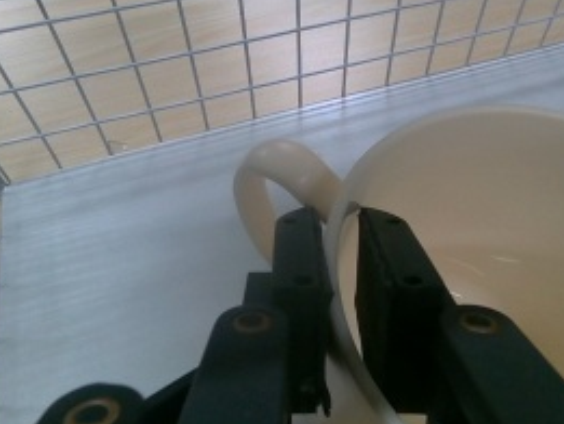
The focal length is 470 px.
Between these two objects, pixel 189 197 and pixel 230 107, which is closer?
pixel 189 197

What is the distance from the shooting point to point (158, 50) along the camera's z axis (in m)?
0.32

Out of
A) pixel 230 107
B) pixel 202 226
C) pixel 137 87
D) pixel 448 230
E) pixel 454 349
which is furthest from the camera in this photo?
pixel 137 87

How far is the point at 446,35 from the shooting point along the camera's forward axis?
12.12 inches

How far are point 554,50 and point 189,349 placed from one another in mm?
272

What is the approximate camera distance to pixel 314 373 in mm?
80

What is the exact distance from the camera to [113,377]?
169 millimetres

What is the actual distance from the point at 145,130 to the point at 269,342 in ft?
0.72

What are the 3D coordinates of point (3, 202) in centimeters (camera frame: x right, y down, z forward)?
(-13.2, -0.5, 22.3)

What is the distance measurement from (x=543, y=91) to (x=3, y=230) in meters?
0.28

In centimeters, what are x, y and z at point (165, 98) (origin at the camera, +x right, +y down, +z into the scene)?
(-7.0, -6.8, 28.6)

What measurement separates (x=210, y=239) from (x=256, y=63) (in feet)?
0.47

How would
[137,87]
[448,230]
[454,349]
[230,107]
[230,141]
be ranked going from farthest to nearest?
1. [137,87]
2. [230,107]
3. [230,141]
4. [448,230]
5. [454,349]

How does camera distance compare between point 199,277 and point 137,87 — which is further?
point 137,87

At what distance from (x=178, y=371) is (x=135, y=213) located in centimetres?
7.9

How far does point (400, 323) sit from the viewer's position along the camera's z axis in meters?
0.08

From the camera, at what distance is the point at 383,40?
0.31 m

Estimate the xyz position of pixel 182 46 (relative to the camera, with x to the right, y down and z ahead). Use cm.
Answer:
(-6.7, -11.3, 32.2)

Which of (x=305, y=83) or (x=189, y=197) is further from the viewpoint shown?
(x=305, y=83)

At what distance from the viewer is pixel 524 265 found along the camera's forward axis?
17.4 centimetres

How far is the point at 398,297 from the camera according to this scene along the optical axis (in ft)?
0.25

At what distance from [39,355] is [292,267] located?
0.14 meters

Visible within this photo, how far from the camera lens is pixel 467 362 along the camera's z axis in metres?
0.06
